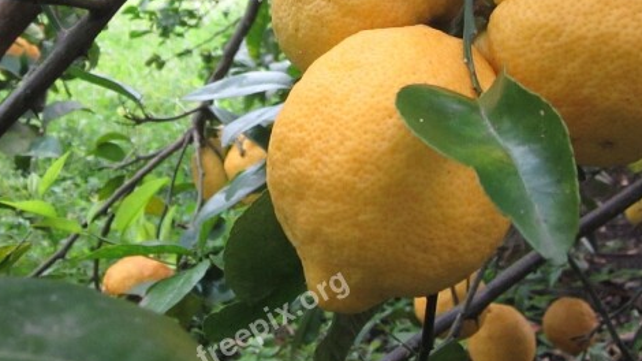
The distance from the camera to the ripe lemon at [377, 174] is 35.6 cm.
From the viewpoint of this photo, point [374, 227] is 35.6 cm away.
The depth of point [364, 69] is 37.0 cm.
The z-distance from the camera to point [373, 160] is 35.7 cm.
